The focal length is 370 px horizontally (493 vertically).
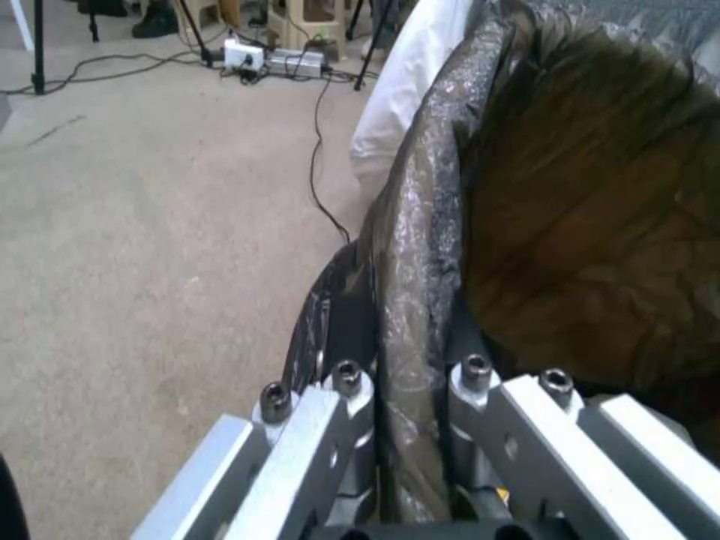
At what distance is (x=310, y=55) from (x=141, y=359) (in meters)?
1.380

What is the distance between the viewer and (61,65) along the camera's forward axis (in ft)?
4.819

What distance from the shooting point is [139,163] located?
3.472 ft

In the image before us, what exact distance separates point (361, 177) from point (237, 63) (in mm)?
1028

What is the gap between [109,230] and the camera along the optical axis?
0.851 meters

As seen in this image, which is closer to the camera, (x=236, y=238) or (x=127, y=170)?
(x=236, y=238)

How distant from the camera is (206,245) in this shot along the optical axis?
2.806ft

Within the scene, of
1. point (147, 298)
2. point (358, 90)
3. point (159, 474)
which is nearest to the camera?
point (159, 474)

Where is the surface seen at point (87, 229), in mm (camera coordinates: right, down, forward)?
(-630, -74, 847)

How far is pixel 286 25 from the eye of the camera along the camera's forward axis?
5.679 ft

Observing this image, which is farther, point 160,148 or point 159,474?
point 160,148

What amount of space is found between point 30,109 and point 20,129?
13.1 centimetres

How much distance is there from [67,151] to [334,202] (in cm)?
78.5

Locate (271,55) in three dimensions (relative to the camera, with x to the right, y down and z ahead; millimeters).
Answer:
(-411, -760, 1715)

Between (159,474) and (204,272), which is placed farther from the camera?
(204,272)

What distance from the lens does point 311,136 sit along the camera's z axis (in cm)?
128.8

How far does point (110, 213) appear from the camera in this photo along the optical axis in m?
0.893

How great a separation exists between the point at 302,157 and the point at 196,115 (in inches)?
17.29

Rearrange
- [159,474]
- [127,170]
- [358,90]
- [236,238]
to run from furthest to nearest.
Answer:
1. [358,90]
2. [127,170]
3. [236,238]
4. [159,474]

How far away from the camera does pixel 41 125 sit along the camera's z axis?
1.138m

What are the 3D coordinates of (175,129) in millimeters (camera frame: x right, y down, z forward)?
(-612, -356, 1218)

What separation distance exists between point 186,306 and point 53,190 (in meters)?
0.519

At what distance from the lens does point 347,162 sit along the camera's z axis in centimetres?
118.2
